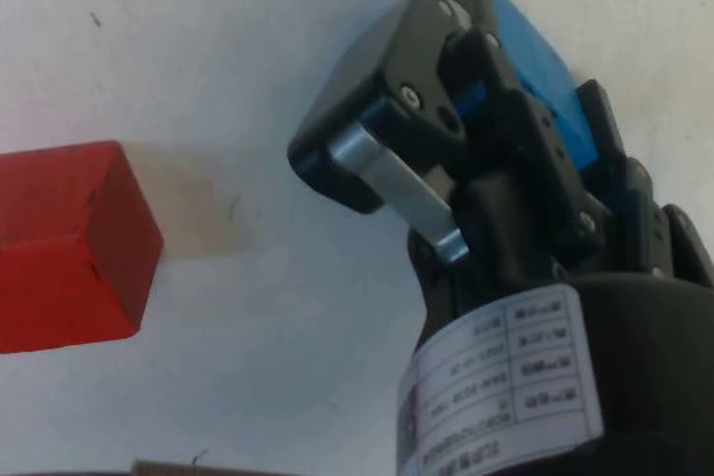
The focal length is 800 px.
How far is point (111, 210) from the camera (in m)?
0.269
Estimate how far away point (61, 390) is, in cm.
36.9
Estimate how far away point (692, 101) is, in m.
0.289
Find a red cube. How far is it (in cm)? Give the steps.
Pixel: (81, 238)
Edges: (81, 144), (81, 343)
Apparent span = 343 - 144 = 199 px
True span: about 6.7 cm
Depth = focal length * true span / apparent span = 800 * 6.7 / 199 = 26.9 cm
